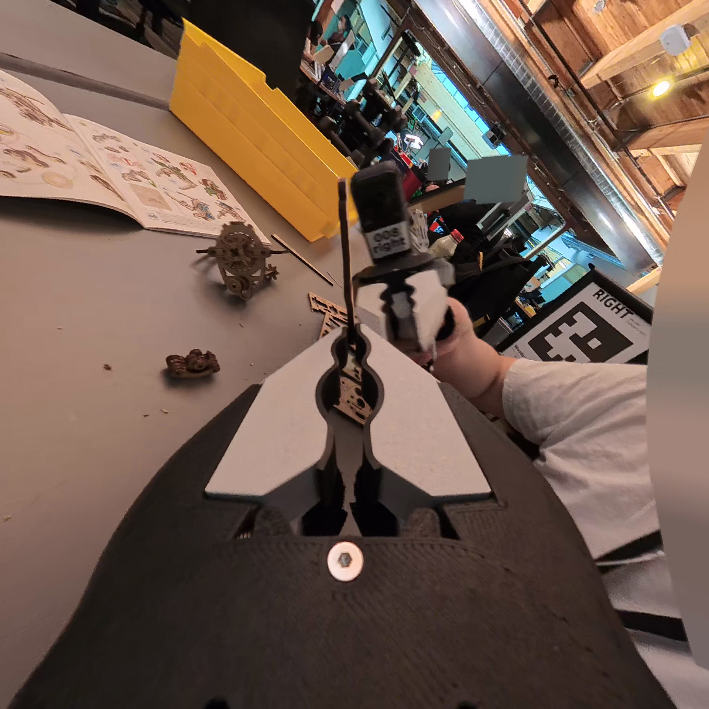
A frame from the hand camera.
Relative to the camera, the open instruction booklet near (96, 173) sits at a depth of 23 cm.
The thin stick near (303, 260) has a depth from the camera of 42 cm.
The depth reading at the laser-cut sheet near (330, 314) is 36 cm.
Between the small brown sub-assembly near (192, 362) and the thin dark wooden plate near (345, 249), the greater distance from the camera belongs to the small brown sub-assembly.
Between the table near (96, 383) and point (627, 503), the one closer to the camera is the table near (96, 383).
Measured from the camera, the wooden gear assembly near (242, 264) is 27 cm away.
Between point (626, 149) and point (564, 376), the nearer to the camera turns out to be point (564, 376).
